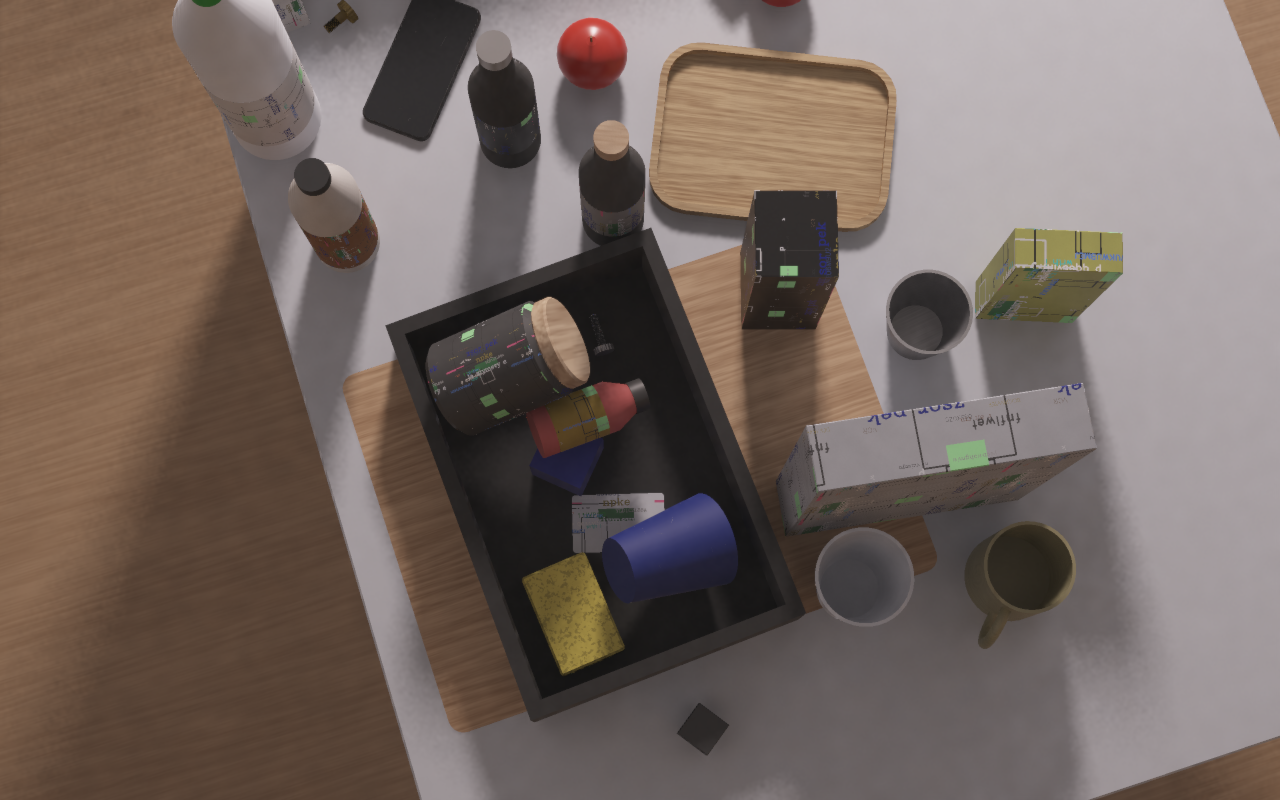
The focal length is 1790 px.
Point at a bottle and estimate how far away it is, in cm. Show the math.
Location: (586, 415)
Edges: (532, 435), (646, 392)
Size in the image = √((646 − 532)² + (435 − 392)²) = 122 px
Real size ≈ 11.1 cm
Depth = focal length × real size ÷ size in the image = 1790 × 11.1 ÷ 122 = 162.9 cm
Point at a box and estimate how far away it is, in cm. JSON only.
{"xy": [932, 459], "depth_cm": 139.2}
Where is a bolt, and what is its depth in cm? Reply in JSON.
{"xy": [341, 16], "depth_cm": 174.8}
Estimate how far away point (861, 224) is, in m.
1.72
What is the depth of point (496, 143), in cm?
166.9
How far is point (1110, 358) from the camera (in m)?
1.70
